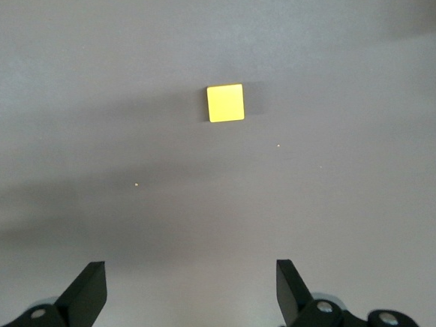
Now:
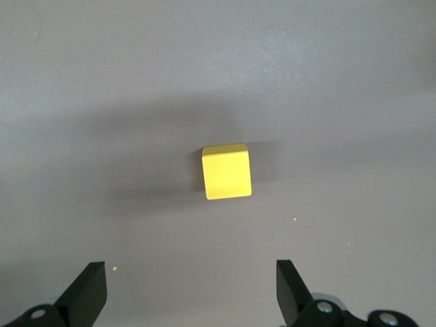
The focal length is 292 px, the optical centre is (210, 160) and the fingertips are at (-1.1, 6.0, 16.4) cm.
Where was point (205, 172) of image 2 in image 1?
[209, 99]
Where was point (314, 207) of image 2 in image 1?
[293, 135]
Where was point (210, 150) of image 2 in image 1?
[213, 85]
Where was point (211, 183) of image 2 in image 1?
[213, 108]
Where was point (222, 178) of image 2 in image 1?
[222, 105]
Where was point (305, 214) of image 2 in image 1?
[286, 141]
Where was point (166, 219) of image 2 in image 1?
[177, 143]
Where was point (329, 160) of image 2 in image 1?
[306, 97]
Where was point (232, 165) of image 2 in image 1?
[229, 94]
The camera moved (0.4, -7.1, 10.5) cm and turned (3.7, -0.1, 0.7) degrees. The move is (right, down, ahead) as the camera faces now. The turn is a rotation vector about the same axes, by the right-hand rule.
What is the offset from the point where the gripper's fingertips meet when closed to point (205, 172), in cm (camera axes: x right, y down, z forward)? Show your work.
Match in image 1: (209, 99)
Lens distortion: small
Corrected for the turn = (209, 99) rotated by (-3.7, 0.1, -0.7) degrees = (209, 118)
Parallax in y = 118 − 172 = -54 px
Pixels from centre = 118 − 160 = -42 px
Depth = (focal length × move down − pixels from centre × move ahead) ÷ parallax = (292 × (-7.1) − (-42) × 10.5) ÷ (-54) = (-2073.2 − (-441)) ÷ (-54) = -1632.2 ÷ (-54) = 30.2 cm
Right of the camera = (x − centre x) × depth ÷ focal length = (205 − 210) × 30.2 ÷ 292 = -0.5 cm
Down from the camera = (y − centre y) × depth ÷ focal length = (172 − 160) × 30.2 ÷ 292 = 1.2 cm
From the fingertips = (right, down, depth) − fingertips = (-0.5, 1.2, 30.2) − (-1.1, 6.0, 16.4) = (0.6, -4.8, 13.8) cm
Would closing now pinch that exact spot? no
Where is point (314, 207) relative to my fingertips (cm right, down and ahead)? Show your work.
Match in image 1: (293, 135)
Lens distortion: small
Corrected for the turn = (293, 135) rotated by (-3.7, 0.1, -0.7) degrees = (293, 153)
Parallax in y = 153 − 207 = -54 px
Pixels from centre = 153 − 160 = -7 px
Depth = (focal length × move down − pixels from centre × move ahead) ÷ parallax = (292 × (-7.1) − (-7) × 10.5) ÷ (-54) = (-2073.2 − (-73.5)) ÷ (-54) = -1999.7 ÷ (-54) = 37.0 cm
Right of the camera = (x − centre x) × depth ÷ focal length = (314 − 210) × 37.0 ÷ 292 = 13.2 cm
Down from the camera = (y − centre y) × depth ÷ focal length = (207 − 160) × 37.0 ÷ 292 = 6.0 cm
From the fingertips = (right, down, depth) − fingertips = (13.2, 6.0, 37.0) − (-1.1, 6.0, 16.4) = (14.3, 0.0, 20.6) cm
Would closing now pinch that exact spot? no
